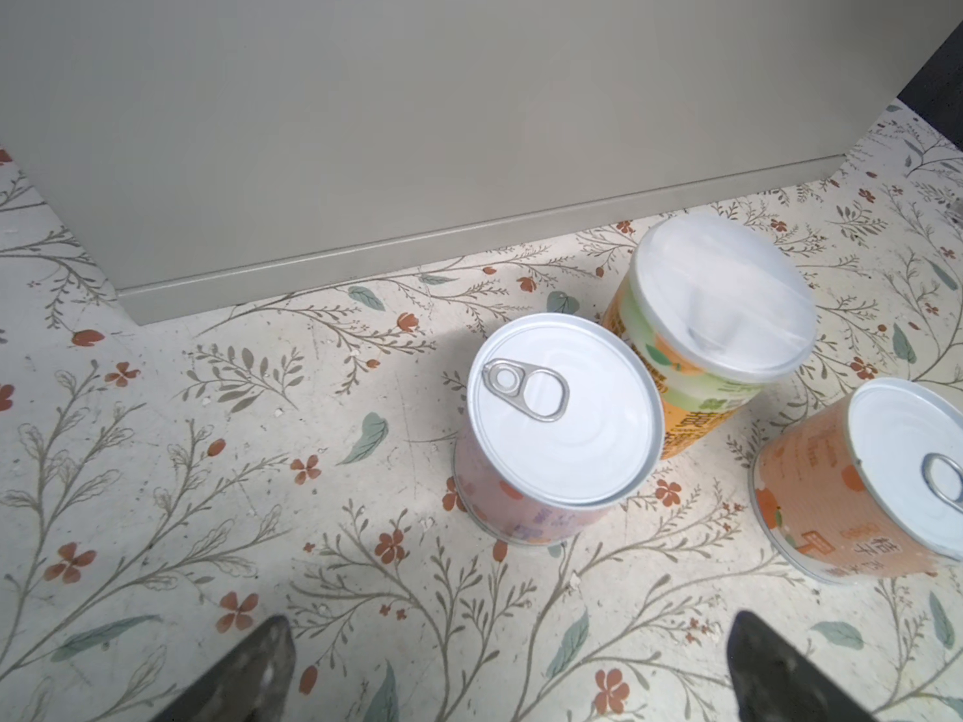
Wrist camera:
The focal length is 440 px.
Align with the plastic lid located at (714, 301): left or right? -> right
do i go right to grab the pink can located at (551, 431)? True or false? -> True.
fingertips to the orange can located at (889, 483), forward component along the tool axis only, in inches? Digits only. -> 3.0
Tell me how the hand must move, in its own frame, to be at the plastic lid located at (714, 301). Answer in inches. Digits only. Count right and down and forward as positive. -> (3.0, -1.7, 3.7)
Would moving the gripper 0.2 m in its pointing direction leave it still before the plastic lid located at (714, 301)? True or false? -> False.
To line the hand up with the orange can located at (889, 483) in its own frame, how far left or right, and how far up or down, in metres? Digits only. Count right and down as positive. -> (0.152, 0.021)
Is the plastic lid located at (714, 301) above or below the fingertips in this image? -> Above.
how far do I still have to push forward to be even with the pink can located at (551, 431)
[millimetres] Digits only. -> 72
